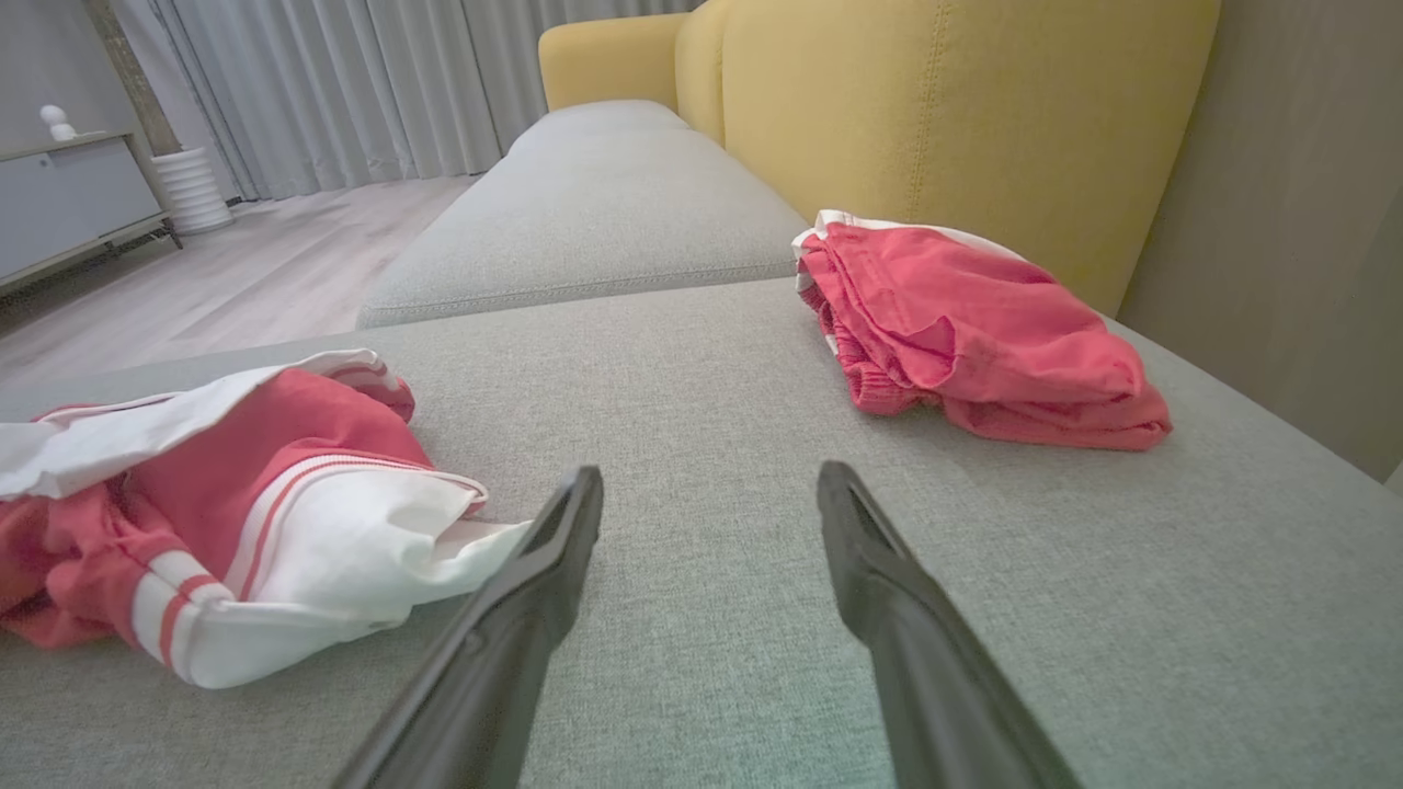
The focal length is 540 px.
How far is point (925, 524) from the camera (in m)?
0.200
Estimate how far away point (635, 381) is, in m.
0.285
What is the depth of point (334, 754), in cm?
14.5
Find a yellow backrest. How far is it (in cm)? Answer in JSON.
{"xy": [981, 116], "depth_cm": 47.8}
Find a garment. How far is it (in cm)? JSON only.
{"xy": [961, 335], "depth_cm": 20.3}
